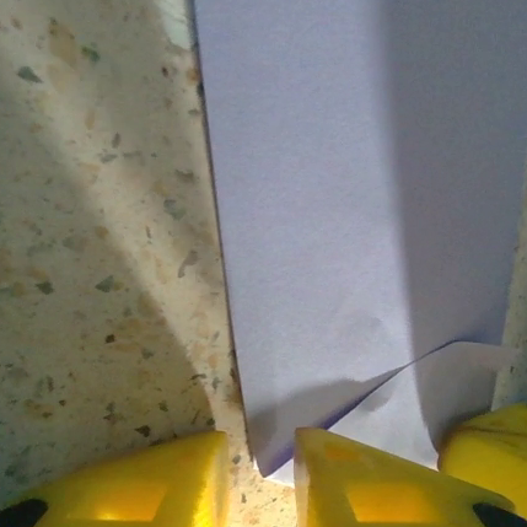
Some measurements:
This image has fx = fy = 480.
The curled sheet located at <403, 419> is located 2.1 inches from the end effector's fingertips.
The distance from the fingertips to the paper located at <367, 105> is 2.9 inches.
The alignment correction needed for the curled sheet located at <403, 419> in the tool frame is 1.5 inches right and 0.8 inches down.
